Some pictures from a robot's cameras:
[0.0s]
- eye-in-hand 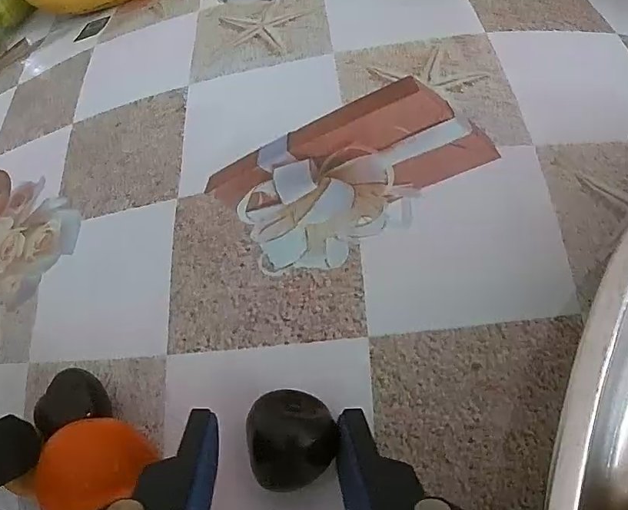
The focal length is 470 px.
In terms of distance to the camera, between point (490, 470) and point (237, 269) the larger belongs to point (237, 269).
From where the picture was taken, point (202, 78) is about 20 centimeters away.
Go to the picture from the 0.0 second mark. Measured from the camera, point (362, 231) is 15 centimeters away.
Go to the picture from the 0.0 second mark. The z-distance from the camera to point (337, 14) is 20 centimeters.
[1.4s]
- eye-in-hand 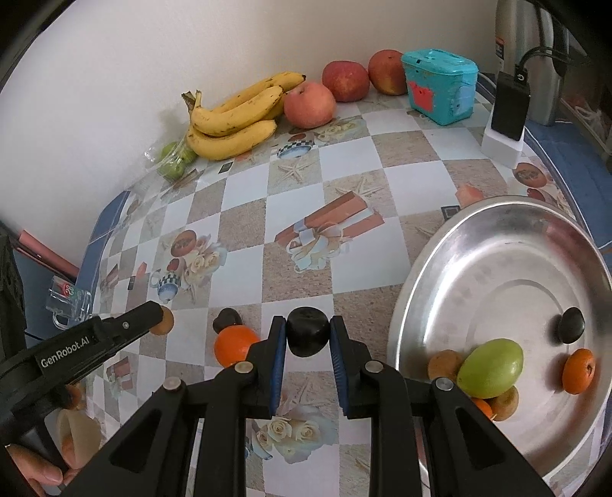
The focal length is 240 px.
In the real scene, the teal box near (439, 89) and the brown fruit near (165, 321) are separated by 36 centimeters, point to point.
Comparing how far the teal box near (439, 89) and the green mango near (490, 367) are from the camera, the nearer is the green mango.
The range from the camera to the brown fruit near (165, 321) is 16 centimeters.
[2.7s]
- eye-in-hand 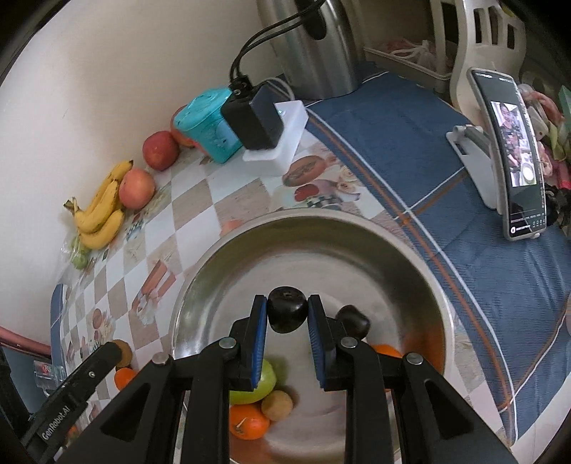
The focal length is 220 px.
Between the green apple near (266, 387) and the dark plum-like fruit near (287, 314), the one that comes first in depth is the dark plum-like fruit.
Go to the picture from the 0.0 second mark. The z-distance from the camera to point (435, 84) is 17 centimeters.
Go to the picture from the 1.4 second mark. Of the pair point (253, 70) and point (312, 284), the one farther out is point (253, 70).
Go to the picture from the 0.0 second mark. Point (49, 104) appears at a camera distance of 23 centimeters.
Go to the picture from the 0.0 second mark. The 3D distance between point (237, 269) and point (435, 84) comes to 10 centimeters.
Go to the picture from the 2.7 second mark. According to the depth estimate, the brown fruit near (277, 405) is 13 centimeters from the camera.
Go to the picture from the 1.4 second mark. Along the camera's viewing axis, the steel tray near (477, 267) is 15 centimeters out.
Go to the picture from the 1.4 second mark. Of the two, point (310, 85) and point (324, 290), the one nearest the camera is point (324, 290).
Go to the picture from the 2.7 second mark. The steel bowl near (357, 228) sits 16 centimeters from the camera.
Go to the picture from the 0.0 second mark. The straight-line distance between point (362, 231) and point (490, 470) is 8 centimeters.
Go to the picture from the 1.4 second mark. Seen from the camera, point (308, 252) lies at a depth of 21 centimeters.
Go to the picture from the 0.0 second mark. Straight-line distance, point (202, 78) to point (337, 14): 7 centimeters.
